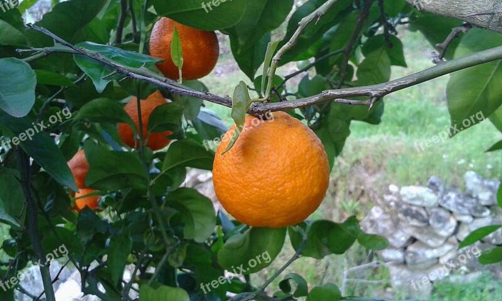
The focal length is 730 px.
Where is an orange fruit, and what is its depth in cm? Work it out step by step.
Pixel: (272, 172)
Endpoints: (218, 198), (323, 147)
Apparent size = √((323 - 218)² + (198 - 147)²) = 117 px
Actual size ≈ 8.2 cm
Distance = focal length × actual size / apparent size = 730 × 8.2 / 117 = 51.2 cm
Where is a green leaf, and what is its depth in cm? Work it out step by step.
Pixel: (113, 56)
Endpoints: (76, 64), (160, 59)
Apparent size = √((160 - 76)² + (64 - 59)²) = 84 px
Actual size ≈ 6.2 cm
Distance = focal length × actual size / apparent size = 730 × 6.2 / 84 = 53.9 cm
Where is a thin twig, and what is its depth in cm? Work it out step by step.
Pixel: (452, 38)
Endpoints: (435, 62), (467, 23)
Apparent size = √((467 - 435)² + (62 - 23)²) = 50 px
Actual size ≈ 3.6 cm
Distance = focal length × actual size / apparent size = 730 × 3.6 / 50 = 52.6 cm
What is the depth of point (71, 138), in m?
0.723
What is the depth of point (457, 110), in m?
0.589
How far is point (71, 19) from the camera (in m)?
0.606
